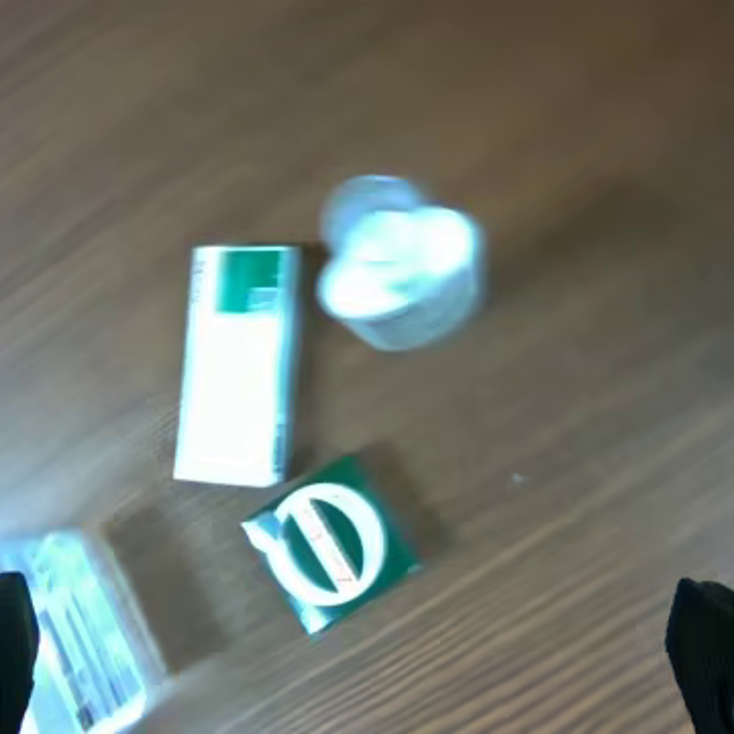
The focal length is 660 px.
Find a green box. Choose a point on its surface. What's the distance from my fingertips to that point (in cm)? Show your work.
Where the fingertips would meet: at (367, 607), depth: about 9.5 cm
Green box: at (331, 547), depth: about 30.8 cm
Forward = object depth - fingertip depth = 30.8 - 9.5 = 21.3 cm
Right of the fingertips: about -1.7 cm
Down from the fingertips: about 5.0 cm
Total distance = sqrt(forward^2 + right^2 + down^2) = sqrt(21.3^2 + (-1.7)^2 + 5.0^2) = 21.9 cm
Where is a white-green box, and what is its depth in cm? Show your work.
Location: (241, 333)
Edge pixels: (229, 484), (250, 247)
Apparent span = sqrt((250 - 229)^2 + (484 - 247)^2) = 238 px
Physical span: about 11.9 cm
Depth = focal length * physical span / apparent span = 660 * 11.9 / 238 = 33.0 cm
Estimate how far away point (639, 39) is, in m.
0.34
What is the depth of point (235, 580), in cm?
34.1
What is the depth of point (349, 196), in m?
0.36
